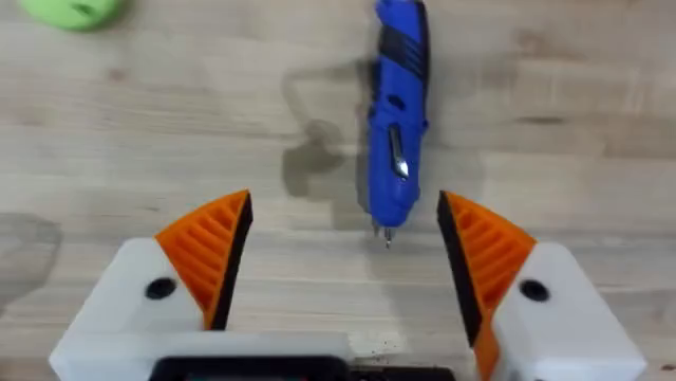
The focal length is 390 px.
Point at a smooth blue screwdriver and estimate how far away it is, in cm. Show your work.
Position in the image: (399, 74)
Edges: (368, 122), (426, 124)
Size in the image = √((426 − 368)² + (124 − 122)²) = 58 px
True size ≈ 5.2 cm
Distance from the camera = focal length × true size / size in the image = 390 × 5.2 / 58 = 35.0 cm
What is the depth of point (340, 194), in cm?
38.4
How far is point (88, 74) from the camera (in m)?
0.35
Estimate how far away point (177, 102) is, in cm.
36.2
